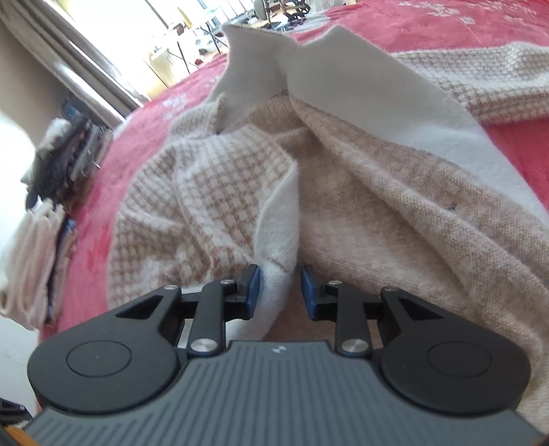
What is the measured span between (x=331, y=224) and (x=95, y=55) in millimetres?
2017

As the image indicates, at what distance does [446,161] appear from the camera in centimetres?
15.1

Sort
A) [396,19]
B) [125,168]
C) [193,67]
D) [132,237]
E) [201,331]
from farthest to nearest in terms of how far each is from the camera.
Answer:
[193,67], [125,168], [396,19], [132,237], [201,331]

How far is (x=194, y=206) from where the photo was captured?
0.177m

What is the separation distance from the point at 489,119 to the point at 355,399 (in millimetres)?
248

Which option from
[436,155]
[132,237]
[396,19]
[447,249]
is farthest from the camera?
[396,19]

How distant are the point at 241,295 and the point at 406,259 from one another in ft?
0.362

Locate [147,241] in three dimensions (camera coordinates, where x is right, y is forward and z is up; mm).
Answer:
(-113, 197, -19)

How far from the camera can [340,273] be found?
166mm

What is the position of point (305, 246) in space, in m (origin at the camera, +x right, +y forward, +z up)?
(0.019, 0.188, -0.020)

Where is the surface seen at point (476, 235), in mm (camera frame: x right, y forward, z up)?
(111, 113, -9)

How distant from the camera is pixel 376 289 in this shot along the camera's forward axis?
5.86 inches

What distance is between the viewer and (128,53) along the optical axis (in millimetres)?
1494

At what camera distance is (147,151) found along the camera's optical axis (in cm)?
46.5

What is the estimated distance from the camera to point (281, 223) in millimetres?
141

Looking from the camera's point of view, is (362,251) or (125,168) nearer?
(362,251)

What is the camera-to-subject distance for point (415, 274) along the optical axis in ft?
0.457

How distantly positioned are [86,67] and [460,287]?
6.854 ft

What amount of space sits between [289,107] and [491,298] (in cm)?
27.3

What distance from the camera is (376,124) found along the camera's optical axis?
0.649ft

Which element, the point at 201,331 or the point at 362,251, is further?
the point at 362,251

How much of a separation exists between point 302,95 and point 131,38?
232.2 centimetres

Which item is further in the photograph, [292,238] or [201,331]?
[292,238]
